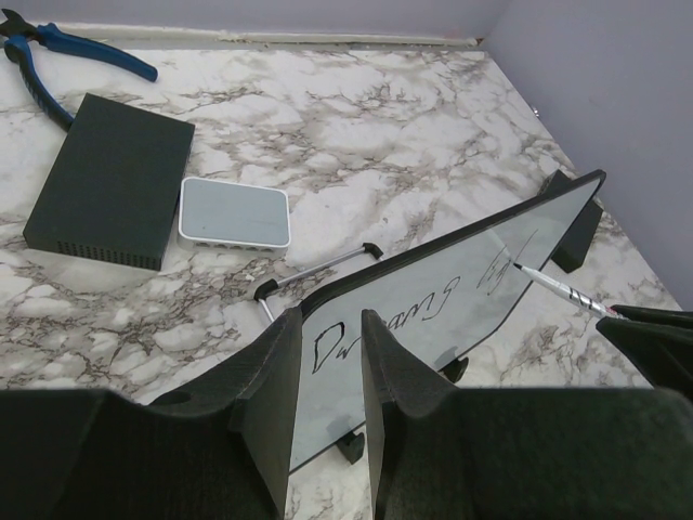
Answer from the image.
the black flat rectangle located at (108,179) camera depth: 362 mm
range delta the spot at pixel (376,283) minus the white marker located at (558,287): -114 mm
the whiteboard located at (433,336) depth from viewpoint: 315 mm
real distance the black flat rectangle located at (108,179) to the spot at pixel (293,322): 314 mm
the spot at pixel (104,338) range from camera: 328 mm
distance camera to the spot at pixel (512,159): 684 mm
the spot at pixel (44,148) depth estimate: 379 mm
